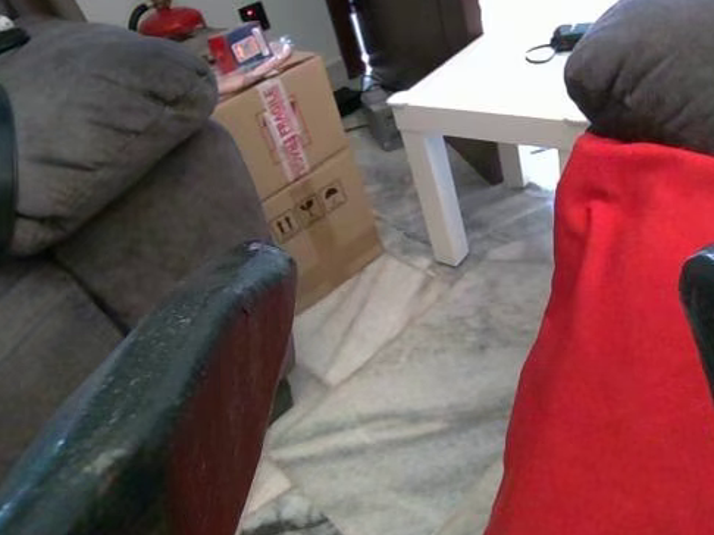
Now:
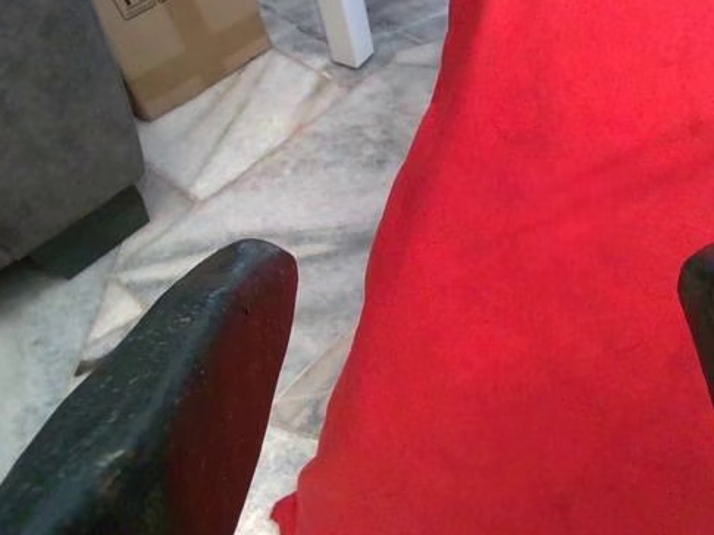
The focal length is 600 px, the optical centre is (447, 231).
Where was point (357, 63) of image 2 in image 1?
[456, 262]
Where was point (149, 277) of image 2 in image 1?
[295, 454]
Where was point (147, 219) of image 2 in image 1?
[291, 404]
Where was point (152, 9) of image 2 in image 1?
[298, 234]
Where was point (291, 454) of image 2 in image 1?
out of view
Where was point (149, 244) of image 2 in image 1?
[293, 426]
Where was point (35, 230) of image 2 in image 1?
hidden
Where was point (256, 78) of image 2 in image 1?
[374, 279]
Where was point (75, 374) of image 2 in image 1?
out of view
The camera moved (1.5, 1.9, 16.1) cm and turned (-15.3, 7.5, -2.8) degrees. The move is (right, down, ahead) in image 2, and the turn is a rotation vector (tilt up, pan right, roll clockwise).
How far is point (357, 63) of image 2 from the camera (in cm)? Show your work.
Same point in image 1: (456, 262)
Lens distortion: small
With the camera's turn undone = (456, 262) rotated by (15.3, -7.5, 2.8) degrees = (378, 98)
Disparity in y = 98 - 63 = 35 px
Pixels from centre = 98 - 231 = -133 px
Depth = (focal length · move down - pixels from centre · move ahead) / disparity = (600 · 1.9 - (-133) · 16.1) / 35 = (1140 - (-2141.3)) / 35 = 3281.3 / 35 = 93.8 cm
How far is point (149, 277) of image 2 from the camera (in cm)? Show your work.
Same point in image 1: (295, 454)
Lens distortion: small
With the camera's turn undone = (295, 454) rotated by (15.3, -7.5, 2.8) degrees = (213, 281)
Disparity in x = 213 - 149 = 64 px
Pixels from centre = 213 - 447 = -234 px
Depth = (focal length · move right - pixels from centre · move ahead) / disparity = (600 · 1.5 - (-234) · 16.1) / 64 = (900 - (-3767.4)) / 64 = 4667.4 / 64 = 72.9 cm
